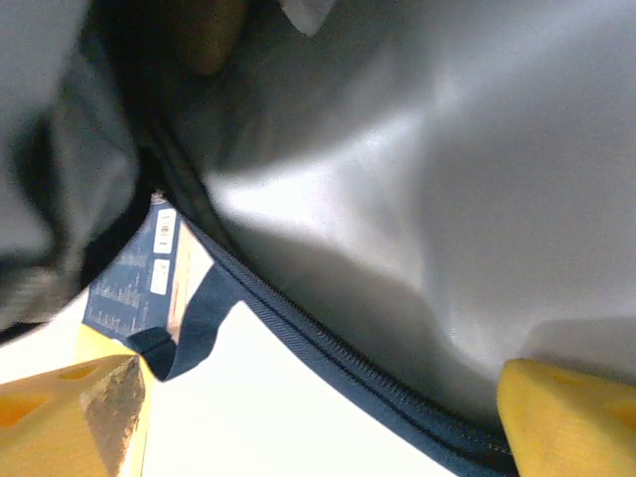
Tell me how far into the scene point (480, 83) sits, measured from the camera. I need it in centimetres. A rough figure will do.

14cm

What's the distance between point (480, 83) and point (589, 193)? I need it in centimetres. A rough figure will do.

5cm

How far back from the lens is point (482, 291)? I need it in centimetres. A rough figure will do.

13cm

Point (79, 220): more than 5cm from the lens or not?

yes

